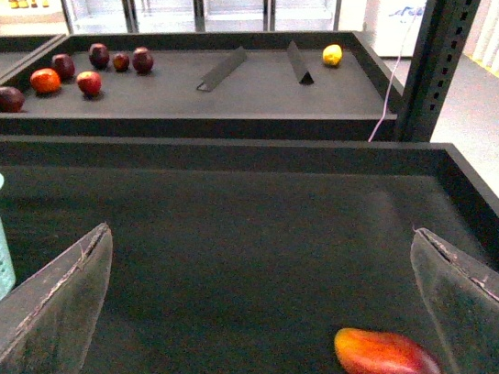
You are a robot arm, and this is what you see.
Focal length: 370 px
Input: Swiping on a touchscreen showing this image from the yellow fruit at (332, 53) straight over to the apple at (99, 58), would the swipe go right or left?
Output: left
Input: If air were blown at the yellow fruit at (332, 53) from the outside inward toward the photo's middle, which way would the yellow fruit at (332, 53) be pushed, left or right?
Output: left
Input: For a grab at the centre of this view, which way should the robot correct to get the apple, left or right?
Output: left
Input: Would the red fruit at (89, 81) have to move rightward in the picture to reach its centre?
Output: yes
